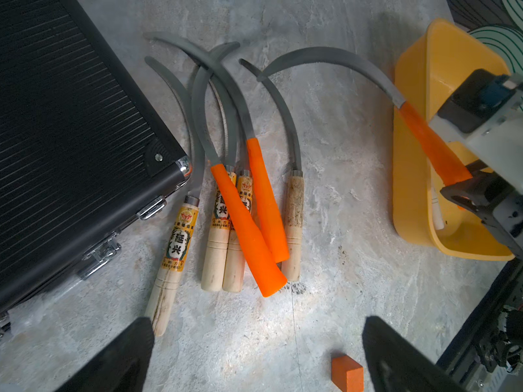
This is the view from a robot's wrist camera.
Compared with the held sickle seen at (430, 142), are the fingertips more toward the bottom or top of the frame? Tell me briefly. The fingertips are closer to the bottom edge than the held sickle seen at (430, 142).
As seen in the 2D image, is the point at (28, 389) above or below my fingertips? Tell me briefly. In the 2D image, the point at (28, 389) is below the fingertips.
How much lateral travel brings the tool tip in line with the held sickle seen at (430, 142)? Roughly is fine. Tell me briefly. I'd say 19 cm to the right.
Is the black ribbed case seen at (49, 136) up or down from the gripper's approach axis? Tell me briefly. It's up in the gripper's frame.
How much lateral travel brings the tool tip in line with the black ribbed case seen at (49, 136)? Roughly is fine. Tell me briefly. I'd say 16 cm to the left.
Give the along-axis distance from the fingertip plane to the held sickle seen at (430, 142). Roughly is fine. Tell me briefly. Looks like 19 cm.
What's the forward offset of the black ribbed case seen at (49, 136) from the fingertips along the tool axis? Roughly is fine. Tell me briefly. 11 cm along the approach axis.
